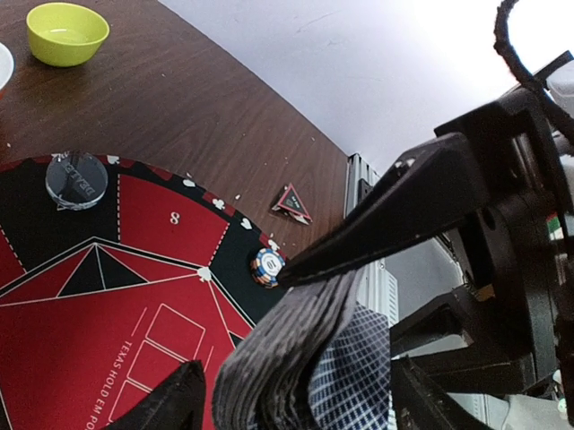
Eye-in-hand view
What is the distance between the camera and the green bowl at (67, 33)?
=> Roughly 0.269 metres.
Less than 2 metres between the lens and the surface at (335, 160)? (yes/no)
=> Yes.
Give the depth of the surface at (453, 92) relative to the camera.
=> Roughly 0.591 metres from the viewpoint.
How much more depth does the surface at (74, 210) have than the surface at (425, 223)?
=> By about 0.137 metres.
